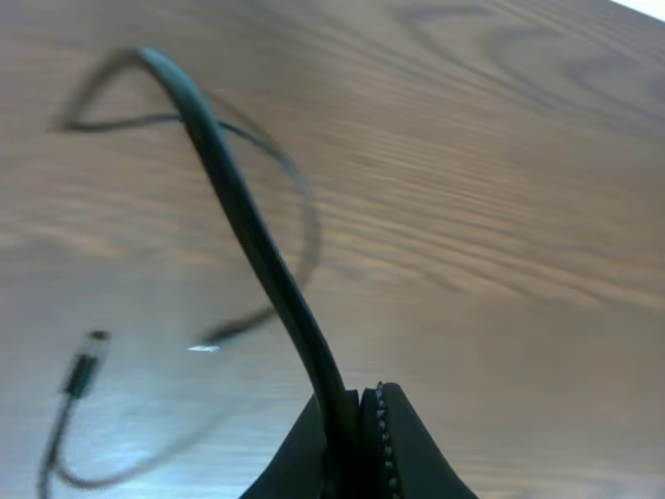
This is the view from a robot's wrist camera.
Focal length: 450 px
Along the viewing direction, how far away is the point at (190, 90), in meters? 0.350 m.
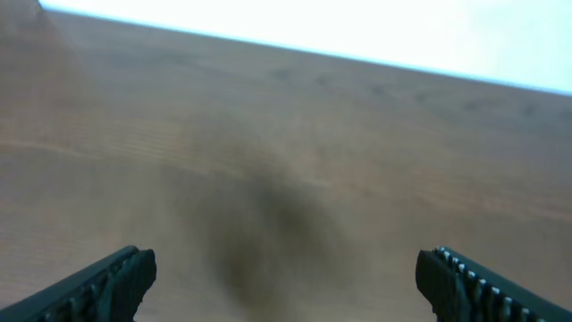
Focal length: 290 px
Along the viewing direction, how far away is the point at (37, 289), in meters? 0.306 m.
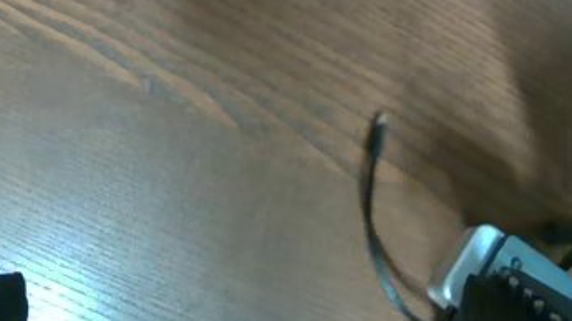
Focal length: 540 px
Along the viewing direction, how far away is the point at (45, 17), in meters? 0.299 m.
